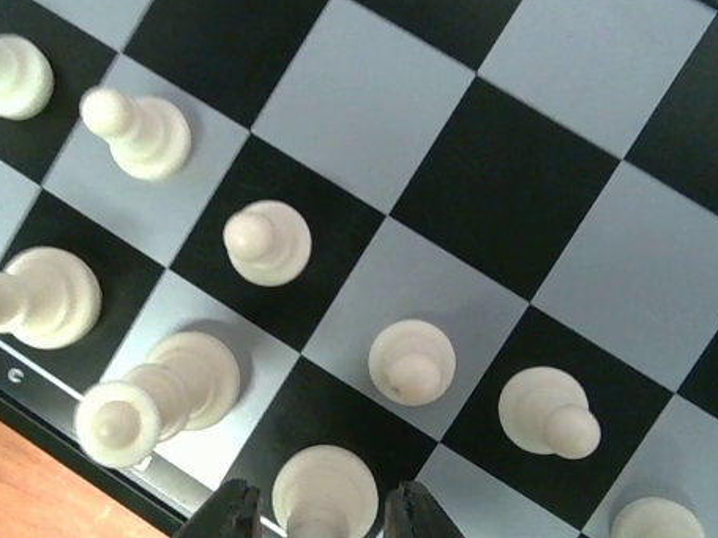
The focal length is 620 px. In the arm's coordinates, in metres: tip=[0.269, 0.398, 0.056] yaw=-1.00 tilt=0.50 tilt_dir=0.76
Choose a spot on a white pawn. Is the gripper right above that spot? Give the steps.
White pawn: at (7, 68)
Where the gripper would land: (329, 504)
Gap right in the image ≈ -0.062 m
Gap up in the image ≈ 0.076 m
Image right, in the arm's axes = (cos(yaw), sin(yaw)) = (cos(-1.00), sin(-1.00)) = (0.540, -0.841)
Image up, in the arm's axes = (-sin(yaw), cos(yaw)) = (0.841, 0.540)
Move = gap right × image right + gap up × image up = -0.062 × (0.540, -0.841) + 0.076 × (0.841, 0.540) = (0.030, 0.093) m
Goal = tip + move = (0.269, 0.398) + (0.030, 0.093) = (0.299, 0.491) m
Length of the move = √(0.030² + 0.093²) = 0.098 m
Lined up (within 0.02 m)? 0.098 ≥ 0.02, so no
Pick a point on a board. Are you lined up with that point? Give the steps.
Board: at (538, 131)
Where the gripper would land: (329, 504)
Gap right in the image ≈ 0.038 m
Gap up in the image ≈ 0.063 m
Image right, in the arm's axes = (cos(yaw), sin(yaw)) = (cos(-1.00), sin(-1.00)) = (0.540, -0.841)
Image up, in the arm's axes = (-sin(yaw), cos(yaw)) = (0.841, 0.540)
Move = gap right × image right + gap up × image up = 0.038 × (0.540, -0.841) + 0.063 × (0.841, 0.540) = (0.074, 0.002) m
Goal = tip + move = (0.269, 0.398) + (0.074, 0.002) = (0.343, 0.400) m
Length of the move = √(0.074² + 0.002²) = 0.074 m
Lined up (within 0.02 m)? 0.074 ≥ 0.02, so no
